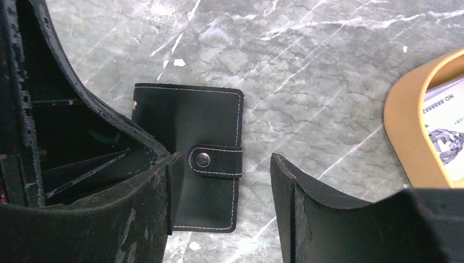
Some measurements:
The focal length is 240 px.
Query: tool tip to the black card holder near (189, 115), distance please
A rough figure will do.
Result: 2 inches.
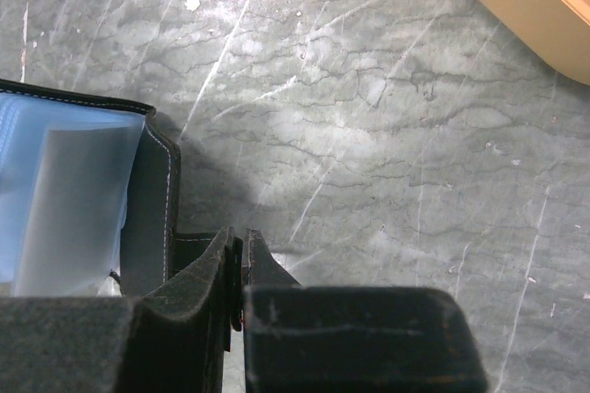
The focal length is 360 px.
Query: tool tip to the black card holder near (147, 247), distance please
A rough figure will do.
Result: 2 inches.
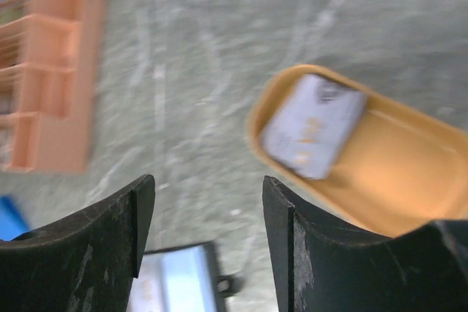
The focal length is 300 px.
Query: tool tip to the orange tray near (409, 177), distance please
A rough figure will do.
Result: 8 inches.
